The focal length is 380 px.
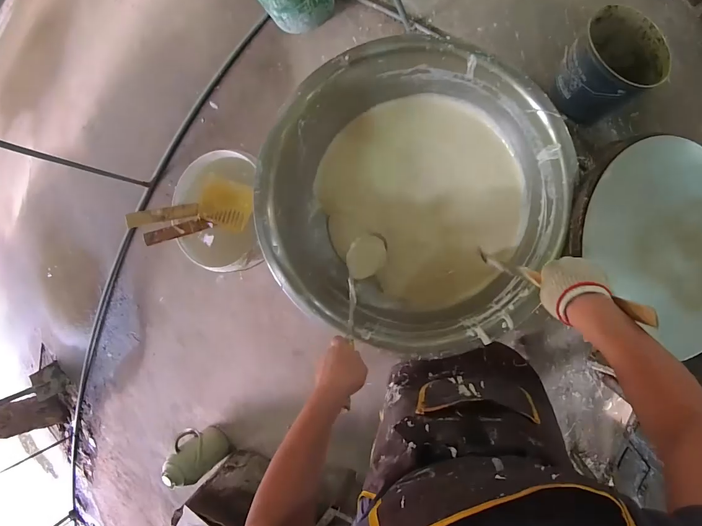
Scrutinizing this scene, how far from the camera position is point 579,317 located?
37.7 centimetres

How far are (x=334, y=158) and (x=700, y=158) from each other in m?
0.71

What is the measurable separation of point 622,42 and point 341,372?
1401 millimetres

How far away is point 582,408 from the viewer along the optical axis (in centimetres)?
126.3

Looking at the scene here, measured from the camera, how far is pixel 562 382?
1256 millimetres

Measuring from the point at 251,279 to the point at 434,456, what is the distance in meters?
1.20

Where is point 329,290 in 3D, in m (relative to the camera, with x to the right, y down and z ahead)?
(-0.042, 0.055, 0.750)

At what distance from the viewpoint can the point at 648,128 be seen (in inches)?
47.99

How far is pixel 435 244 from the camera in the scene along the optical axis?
2.468 feet

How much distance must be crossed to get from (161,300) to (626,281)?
5.428 ft

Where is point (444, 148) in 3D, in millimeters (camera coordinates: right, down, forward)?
(179, -225, 707)

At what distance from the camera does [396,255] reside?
0.77m

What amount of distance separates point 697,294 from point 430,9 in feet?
4.73

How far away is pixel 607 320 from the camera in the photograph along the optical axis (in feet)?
1.16

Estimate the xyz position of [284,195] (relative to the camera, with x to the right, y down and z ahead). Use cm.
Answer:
(-12.6, -12.1, 68.9)

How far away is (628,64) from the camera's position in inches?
41.18

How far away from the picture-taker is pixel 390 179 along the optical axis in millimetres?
740
